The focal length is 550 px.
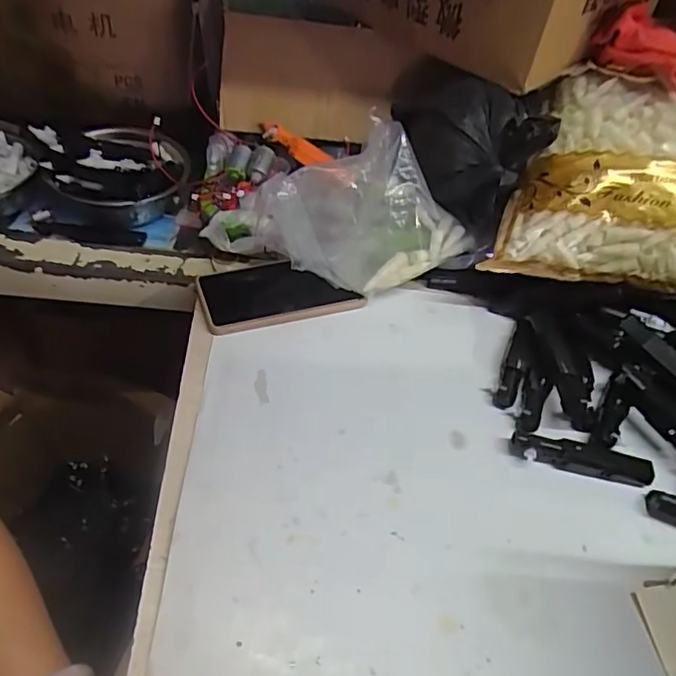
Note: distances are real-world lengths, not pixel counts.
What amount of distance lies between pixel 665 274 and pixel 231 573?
45.3 centimetres

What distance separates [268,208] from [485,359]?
261mm

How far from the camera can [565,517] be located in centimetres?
46.2

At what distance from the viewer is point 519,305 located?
0.588 meters

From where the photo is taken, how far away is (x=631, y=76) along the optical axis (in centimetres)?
53.0

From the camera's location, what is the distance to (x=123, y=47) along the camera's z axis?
2.106 feet

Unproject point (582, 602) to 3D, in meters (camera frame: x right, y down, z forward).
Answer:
(0.184, 0.201, 0.419)

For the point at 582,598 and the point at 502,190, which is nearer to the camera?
the point at 582,598

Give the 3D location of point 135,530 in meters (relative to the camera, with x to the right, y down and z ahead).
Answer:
(-0.383, 0.363, 0.989)

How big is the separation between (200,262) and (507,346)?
13.17 inches

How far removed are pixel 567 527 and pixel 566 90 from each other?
0.408 meters

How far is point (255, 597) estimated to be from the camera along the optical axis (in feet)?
1.231

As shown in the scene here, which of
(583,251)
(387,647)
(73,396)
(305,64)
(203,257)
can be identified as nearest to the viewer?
(387,647)

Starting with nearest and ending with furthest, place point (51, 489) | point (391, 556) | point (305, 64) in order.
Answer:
point (391, 556), point (305, 64), point (51, 489)

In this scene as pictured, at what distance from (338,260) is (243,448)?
20.2cm

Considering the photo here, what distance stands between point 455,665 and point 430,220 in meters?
0.408

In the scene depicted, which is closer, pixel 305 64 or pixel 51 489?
pixel 305 64

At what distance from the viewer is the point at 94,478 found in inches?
39.02

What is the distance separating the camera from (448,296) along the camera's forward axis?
615mm

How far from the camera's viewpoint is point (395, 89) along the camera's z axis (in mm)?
619

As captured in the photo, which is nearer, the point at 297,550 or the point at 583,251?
the point at 297,550

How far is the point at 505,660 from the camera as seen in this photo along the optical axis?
1.256 feet

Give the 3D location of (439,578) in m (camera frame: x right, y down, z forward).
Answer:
(0.076, 0.182, 0.411)
